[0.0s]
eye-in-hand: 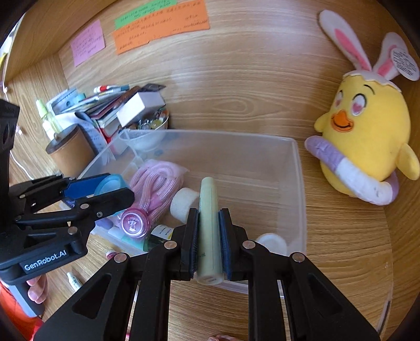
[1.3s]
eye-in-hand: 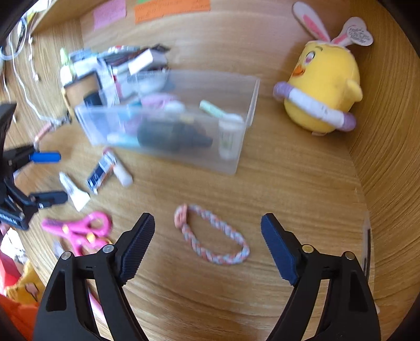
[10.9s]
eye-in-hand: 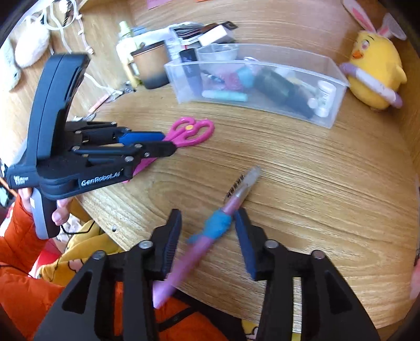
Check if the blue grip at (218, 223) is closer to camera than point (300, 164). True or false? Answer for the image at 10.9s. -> true
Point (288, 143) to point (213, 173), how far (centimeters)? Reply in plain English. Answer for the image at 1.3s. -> Straight line: 13.3 centimeters.
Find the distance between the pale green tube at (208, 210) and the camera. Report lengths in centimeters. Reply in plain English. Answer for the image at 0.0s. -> 11.8 centimeters from the camera.
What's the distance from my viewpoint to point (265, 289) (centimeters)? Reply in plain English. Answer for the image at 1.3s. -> 10.4 centimeters, roughly.
